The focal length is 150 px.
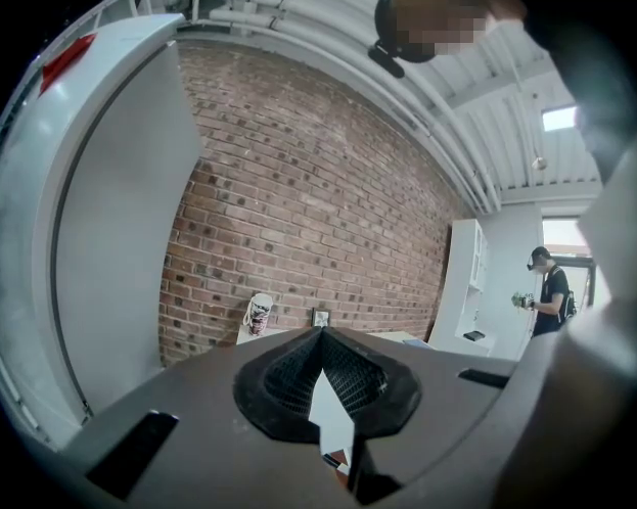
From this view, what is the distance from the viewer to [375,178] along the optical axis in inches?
37.04

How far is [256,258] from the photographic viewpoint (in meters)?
0.68

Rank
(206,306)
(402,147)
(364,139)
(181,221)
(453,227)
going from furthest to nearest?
(453,227), (402,147), (364,139), (206,306), (181,221)

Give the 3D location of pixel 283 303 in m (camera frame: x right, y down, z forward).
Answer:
(-0.174, 0.244, 0.745)

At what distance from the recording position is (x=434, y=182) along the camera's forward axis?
4.164ft

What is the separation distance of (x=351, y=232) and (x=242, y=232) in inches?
22.78

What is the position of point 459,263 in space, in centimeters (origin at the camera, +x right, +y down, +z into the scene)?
(139.7, 8.7, 122.0)

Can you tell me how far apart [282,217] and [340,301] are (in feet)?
1.86

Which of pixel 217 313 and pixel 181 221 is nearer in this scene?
pixel 181 221

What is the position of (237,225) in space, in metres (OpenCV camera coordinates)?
(-0.363, -0.131, 0.641)

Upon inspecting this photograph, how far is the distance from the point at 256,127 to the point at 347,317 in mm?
1187

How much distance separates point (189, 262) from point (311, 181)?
2.315ft

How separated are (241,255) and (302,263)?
292 mm

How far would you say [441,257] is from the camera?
1.35 meters

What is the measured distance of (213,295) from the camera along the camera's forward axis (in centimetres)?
61.2

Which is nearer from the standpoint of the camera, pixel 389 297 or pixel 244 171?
pixel 244 171

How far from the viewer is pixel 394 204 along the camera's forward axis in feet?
3.34

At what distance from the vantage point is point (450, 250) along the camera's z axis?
4.388 feet

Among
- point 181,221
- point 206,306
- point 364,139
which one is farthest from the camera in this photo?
point 364,139

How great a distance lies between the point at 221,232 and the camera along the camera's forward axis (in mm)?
614

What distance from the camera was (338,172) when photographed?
2.719ft

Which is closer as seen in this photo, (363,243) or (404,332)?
(363,243)

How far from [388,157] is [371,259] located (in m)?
0.78
